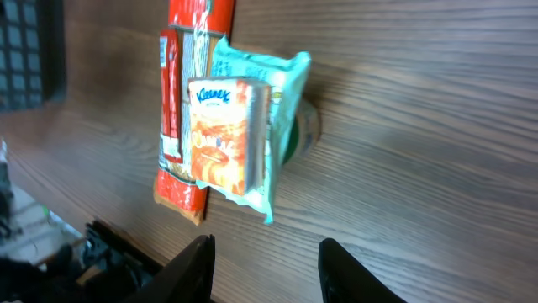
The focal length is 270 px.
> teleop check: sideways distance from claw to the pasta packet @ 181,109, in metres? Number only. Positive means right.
-0.105
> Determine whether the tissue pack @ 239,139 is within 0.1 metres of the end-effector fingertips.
yes
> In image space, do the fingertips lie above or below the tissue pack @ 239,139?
below
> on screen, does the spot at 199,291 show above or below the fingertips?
below
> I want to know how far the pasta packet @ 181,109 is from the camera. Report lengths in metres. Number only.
0.330
